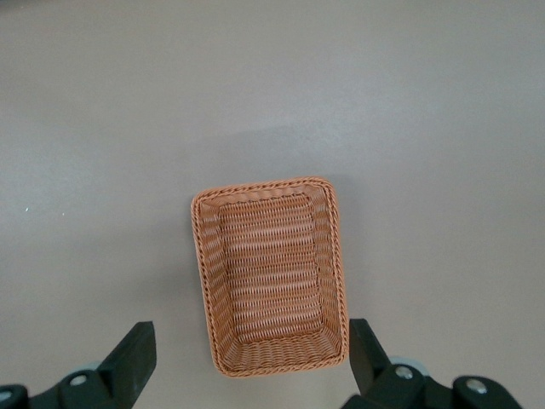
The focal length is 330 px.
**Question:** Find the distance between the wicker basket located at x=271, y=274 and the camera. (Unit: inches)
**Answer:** 24.2 inches

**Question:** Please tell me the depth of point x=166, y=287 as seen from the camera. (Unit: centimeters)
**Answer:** 62.3 centimeters

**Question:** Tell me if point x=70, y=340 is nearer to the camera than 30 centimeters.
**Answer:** Nope

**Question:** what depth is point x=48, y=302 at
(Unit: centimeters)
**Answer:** 62.6 centimeters

